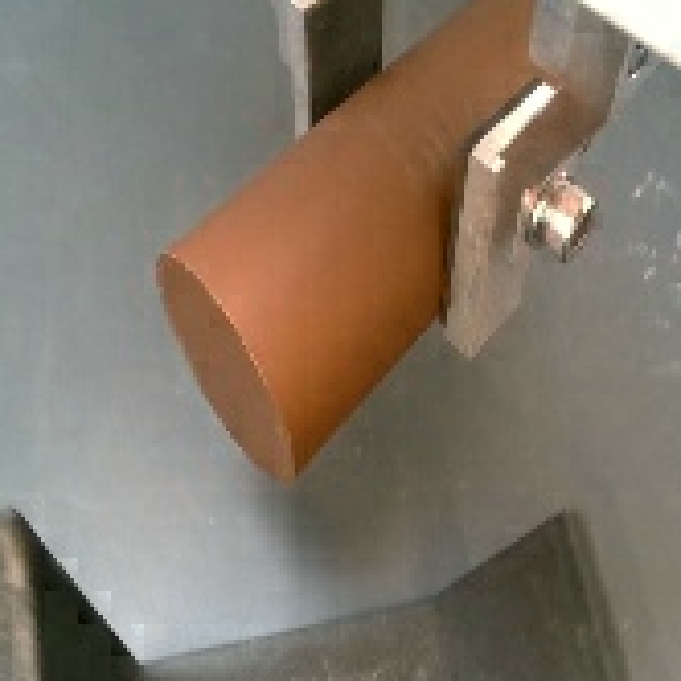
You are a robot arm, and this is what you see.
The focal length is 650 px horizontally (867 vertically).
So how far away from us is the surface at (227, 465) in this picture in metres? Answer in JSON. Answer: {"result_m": 0.180}
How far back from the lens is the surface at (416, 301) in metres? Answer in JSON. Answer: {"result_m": 0.133}
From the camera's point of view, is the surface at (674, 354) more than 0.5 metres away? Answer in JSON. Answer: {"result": false}
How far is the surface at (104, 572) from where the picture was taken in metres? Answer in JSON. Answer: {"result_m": 0.166}
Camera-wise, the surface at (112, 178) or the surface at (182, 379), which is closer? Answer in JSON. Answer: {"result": "surface at (182, 379)"}
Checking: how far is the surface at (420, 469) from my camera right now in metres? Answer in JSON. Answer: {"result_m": 0.179}
